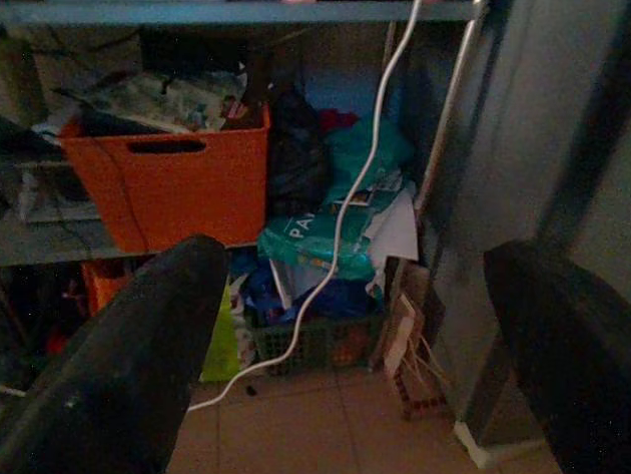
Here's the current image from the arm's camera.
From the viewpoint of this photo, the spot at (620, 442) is 0.061 meters away.
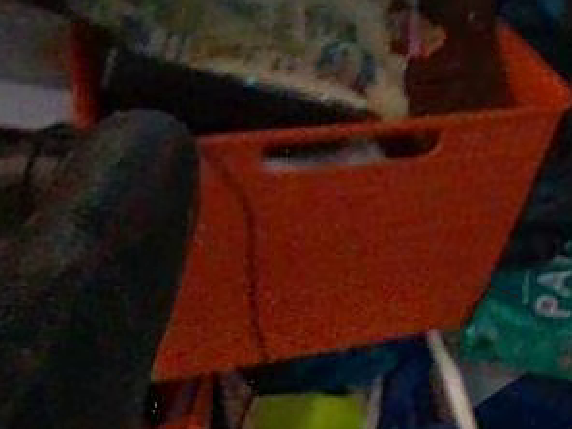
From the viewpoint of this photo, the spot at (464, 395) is 0.707 meters away.
